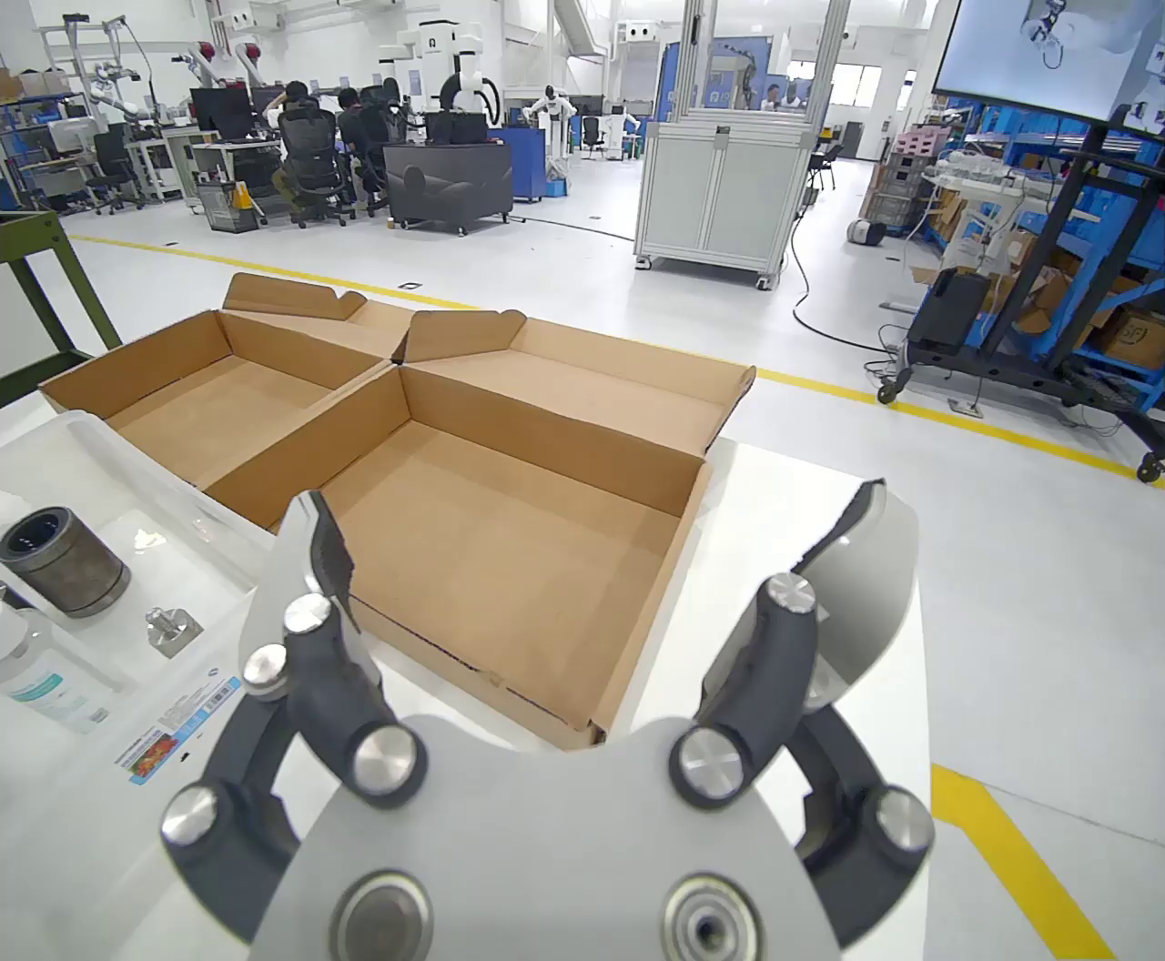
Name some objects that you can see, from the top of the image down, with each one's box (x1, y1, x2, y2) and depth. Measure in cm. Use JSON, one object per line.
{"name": "black office chair", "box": [279, 106, 356, 228], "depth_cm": 379.4}
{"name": "black office chair", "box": [582, 115, 604, 157], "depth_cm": 679.0}
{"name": "black office chair", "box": [86, 126, 146, 216], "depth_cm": 413.2}
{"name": "brown cardboard box", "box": [41, 311, 400, 489], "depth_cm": 52.8}
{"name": "brown cardboard box", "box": [208, 312, 755, 748], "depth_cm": 39.9}
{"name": "small silver metal part", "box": [765, 572, 816, 613], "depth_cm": 8.3}
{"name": "small silver metal part", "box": [146, 607, 203, 658], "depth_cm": 25.9}
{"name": "small silver metal part", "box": [352, 725, 417, 795], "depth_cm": 5.5}
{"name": "small silver metal part", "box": [678, 727, 744, 801], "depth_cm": 5.5}
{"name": "small silver metal part", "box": [161, 785, 217, 846], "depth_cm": 6.1}
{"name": "small silver metal part", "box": [876, 787, 935, 853], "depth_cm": 6.1}

